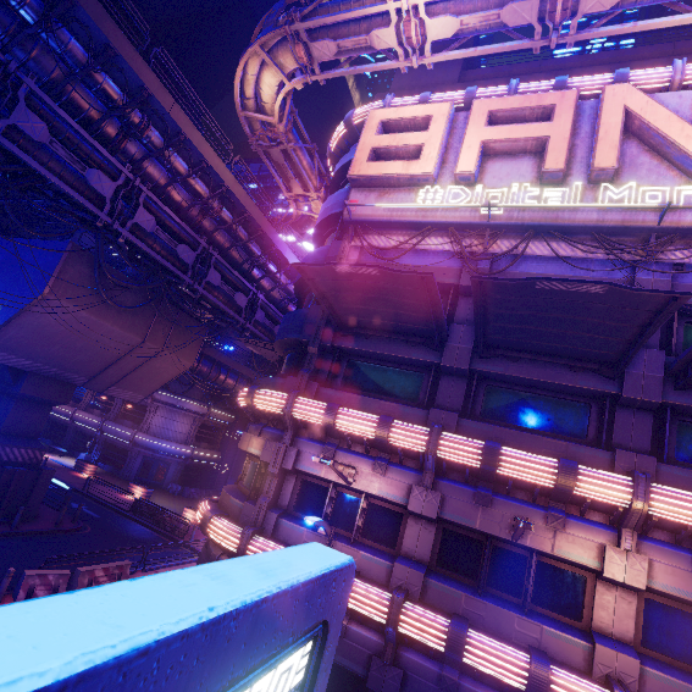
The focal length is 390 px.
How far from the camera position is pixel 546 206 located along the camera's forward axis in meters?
12.3

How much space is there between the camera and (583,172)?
12.9 metres

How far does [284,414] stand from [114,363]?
46.6 ft

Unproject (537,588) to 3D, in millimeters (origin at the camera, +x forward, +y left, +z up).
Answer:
(10810, -5244, -6693)

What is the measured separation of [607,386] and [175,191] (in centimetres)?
1921

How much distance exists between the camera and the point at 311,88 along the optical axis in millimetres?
72016

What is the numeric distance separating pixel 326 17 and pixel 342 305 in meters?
11.7

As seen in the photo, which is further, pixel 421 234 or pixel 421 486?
pixel 421 234

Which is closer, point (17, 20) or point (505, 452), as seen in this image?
point (505, 452)

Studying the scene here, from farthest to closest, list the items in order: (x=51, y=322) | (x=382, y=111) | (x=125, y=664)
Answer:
1. (x=51, y=322)
2. (x=382, y=111)
3. (x=125, y=664)

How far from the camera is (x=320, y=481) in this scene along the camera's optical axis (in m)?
13.6

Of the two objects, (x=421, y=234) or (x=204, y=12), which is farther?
(x=204, y=12)

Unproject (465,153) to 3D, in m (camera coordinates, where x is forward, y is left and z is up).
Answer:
(13.89, -4.12, 6.69)

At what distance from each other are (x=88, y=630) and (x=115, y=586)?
0.76 feet

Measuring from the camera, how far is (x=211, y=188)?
64.1 ft

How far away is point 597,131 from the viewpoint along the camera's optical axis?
12593 millimetres

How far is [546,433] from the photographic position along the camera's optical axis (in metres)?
12.0

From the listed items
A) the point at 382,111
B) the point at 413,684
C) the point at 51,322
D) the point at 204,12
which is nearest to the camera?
the point at 413,684

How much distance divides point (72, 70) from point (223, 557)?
1704 centimetres

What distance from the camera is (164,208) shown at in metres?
17.9

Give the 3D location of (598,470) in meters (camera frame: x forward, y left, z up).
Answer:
(10.24, -6.47, -3.22)

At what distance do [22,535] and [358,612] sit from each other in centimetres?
1823

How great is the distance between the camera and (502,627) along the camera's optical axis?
10.2m
